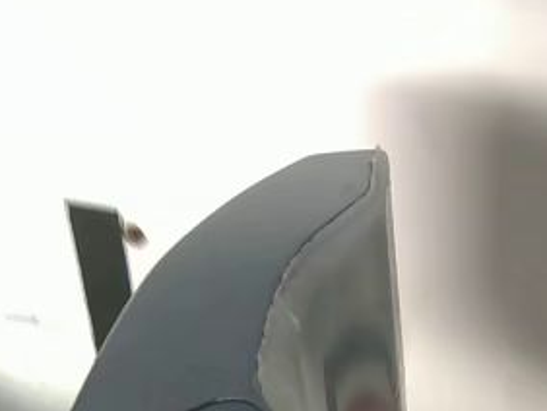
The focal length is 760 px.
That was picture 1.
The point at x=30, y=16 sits 236 millimetres from the camera.
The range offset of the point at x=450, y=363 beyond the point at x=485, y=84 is 52 millimetres.
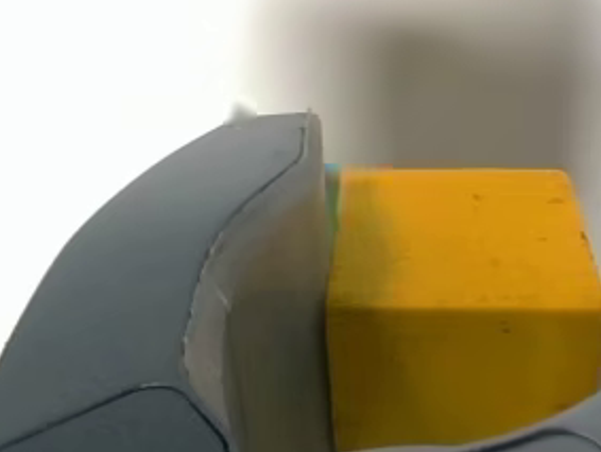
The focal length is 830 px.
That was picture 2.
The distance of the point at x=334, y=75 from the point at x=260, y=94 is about 20 millimetres.
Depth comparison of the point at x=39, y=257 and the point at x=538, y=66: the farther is the point at x=39, y=257.
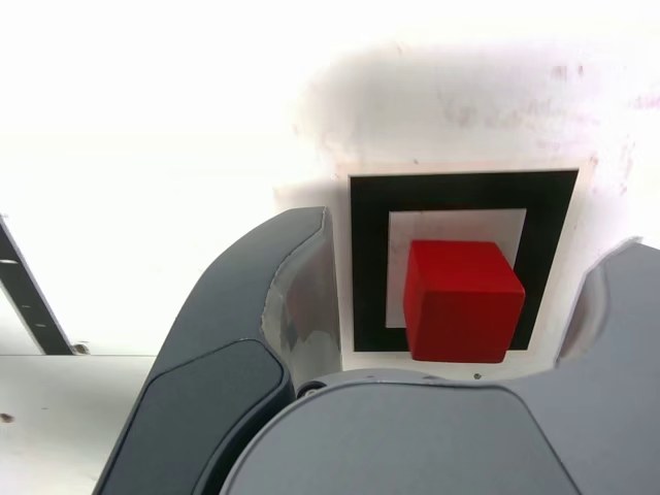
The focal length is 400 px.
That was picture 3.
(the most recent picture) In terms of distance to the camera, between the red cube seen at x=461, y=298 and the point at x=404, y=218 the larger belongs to the point at x=404, y=218.
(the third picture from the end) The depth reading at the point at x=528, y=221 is 218 millimetres.
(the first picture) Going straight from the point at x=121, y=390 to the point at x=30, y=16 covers 183 millimetres.
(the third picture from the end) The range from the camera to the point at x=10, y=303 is 304 millimetres.
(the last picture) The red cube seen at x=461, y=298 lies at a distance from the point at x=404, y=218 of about 46 millimetres.
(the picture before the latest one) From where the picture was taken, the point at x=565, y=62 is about 205 millimetres away.
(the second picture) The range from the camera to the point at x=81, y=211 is 243 millimetres.
